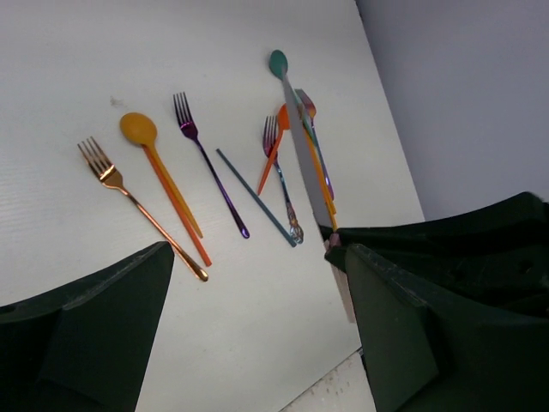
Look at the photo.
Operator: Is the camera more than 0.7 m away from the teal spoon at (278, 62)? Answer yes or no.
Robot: No.
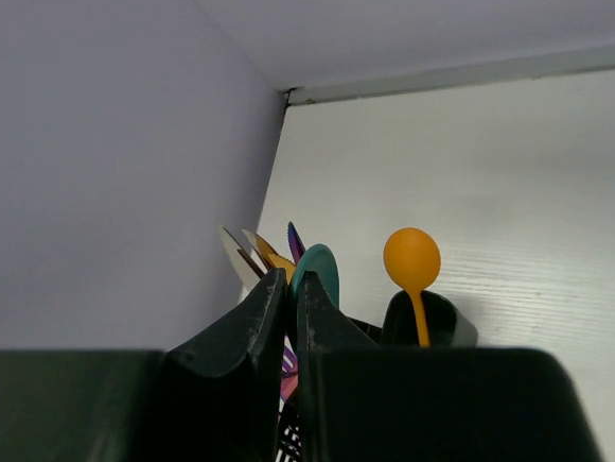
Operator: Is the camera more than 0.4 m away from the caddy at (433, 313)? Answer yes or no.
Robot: No.
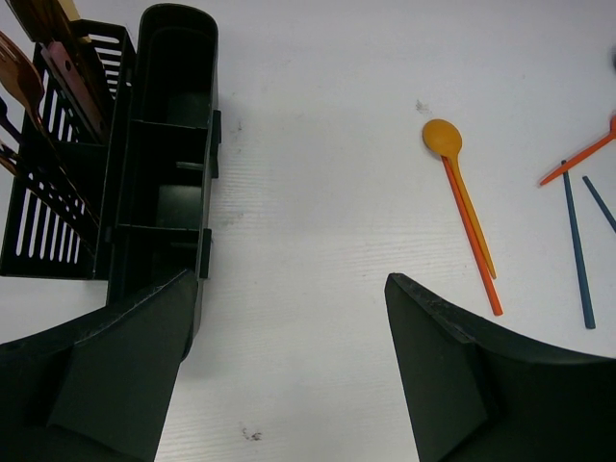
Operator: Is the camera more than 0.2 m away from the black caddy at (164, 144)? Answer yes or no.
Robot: Yes.
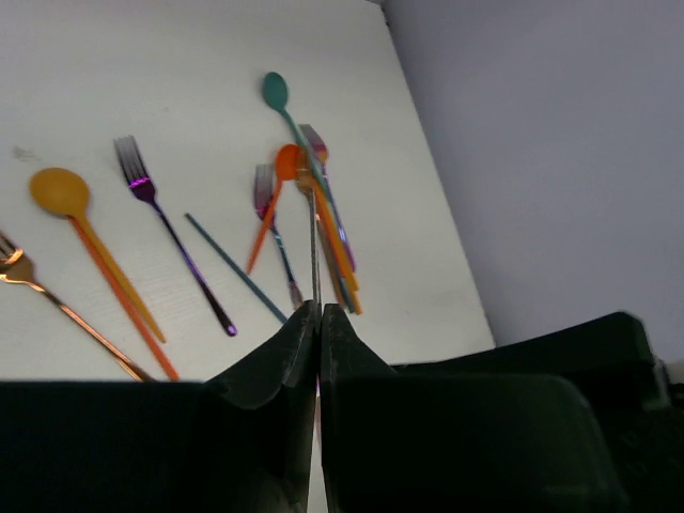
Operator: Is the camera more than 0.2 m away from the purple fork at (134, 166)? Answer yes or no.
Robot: Yes.
